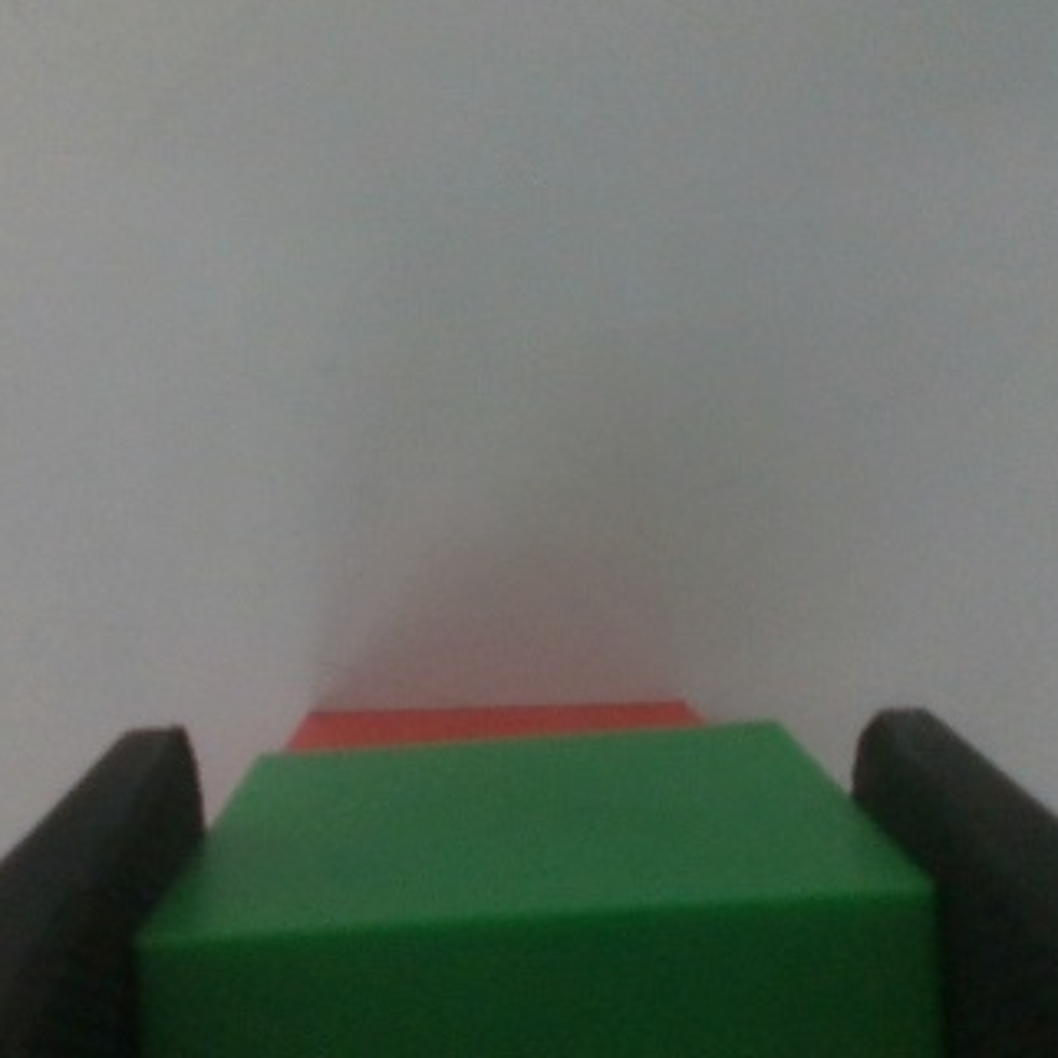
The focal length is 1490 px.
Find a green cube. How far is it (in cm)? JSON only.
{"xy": [608, 894], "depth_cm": 10.0}
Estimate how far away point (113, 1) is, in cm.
19.2
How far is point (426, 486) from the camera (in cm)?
19.4
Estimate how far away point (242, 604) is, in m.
0.19
